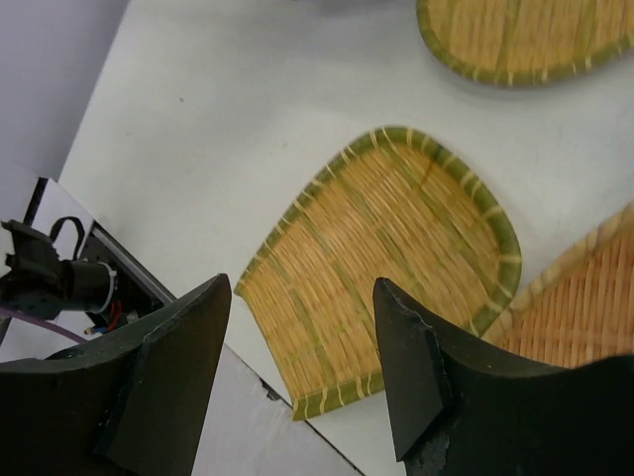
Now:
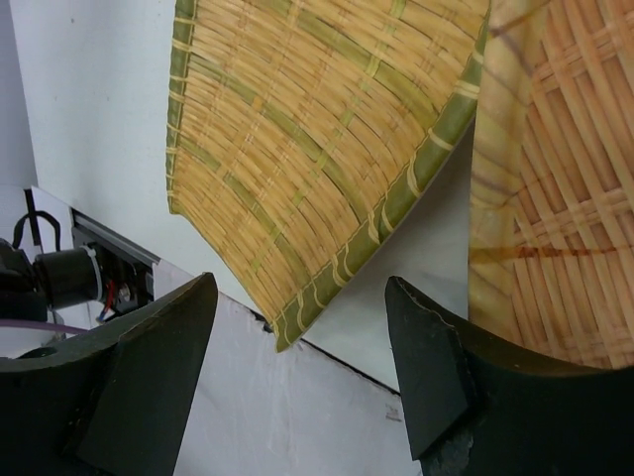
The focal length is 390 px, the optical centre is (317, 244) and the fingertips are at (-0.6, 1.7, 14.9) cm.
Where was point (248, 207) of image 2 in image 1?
[301, 318]
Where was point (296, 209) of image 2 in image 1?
[336, 335]
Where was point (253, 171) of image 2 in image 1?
[313, 297]
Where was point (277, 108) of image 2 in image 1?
[344, 269]
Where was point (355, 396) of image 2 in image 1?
[326, 464]
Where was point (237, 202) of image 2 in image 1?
[293, 311]
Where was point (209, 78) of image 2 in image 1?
[307, 230]
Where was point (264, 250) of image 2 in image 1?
[305, 351]
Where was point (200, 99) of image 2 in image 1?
[295, 239]
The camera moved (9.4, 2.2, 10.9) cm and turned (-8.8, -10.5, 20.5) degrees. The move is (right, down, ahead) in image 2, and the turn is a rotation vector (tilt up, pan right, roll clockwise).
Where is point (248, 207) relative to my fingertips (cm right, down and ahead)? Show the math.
Same point in image 1: (301, 318)
Lens distortion: small
With the camera's turn undone = (301, 318) rotated by (8.8, 10.5, -20.5) degrees = (388, 247)
Shift in x = 388 - 248 = 140 px
Pixels from centre = 388 - 317 = 71 px
Depth = (focal length × move right - pixels from centre × move ahead) / shift = (390 × 9.4 - 71 × 10.9) / 140 = (3666 - 773.9) / 140 = 2892.1 / 140 = 20.7 cm
Right of the camera = (x - centre x) × depth / focal length = (248 - 317) × 20.7 / 390 = -3.7 cm
Down from the camera = (y - centre y) × depth / focal length = (207 - 244) × 20.7 / 390 = -2.0 cm
Offset = (right, down, depth) - fingertips = (-3.7, -2.0, 20.7) - (-0.6, 1.7, 14.9) = (-3.1, -3.7, 5.8) cm
Between the fingers? no
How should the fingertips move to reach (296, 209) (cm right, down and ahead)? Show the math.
Same point in image 1: (336, 335)
Lens distortion: small
With the camera's turn undone = (336, 335) rotated by (8.8, 10.5, -20.5) degrees = (427, 251)
Shift in x = 427 - 296 = 131 px
Pixels from centre = 427 - 317 = 110 px
Depth = (focal length × move right - pixels from centre × move ahead) / shift = (390 × 9.4 - 110 × 10.9) / 131 = (3666 - 1199) / 131 = 2467 / 131 = 18.8 cm
Right of the camera = (x - centre x) × depth / focal length = (296 - 317) × 18.8 / 390 = -1.0 cm
Down from the camera = (y - centre y) × depth / focal length = (209 - 244) × 18.8 / 390 = -1.7 cm
Offset = (right, down, depth) - fingertips = (-1.0, -1.7, 18.8) - (-0.6, 1.7, 14.9) = (-0.4, -3.4, 3.9) cm
Between the fingers? no
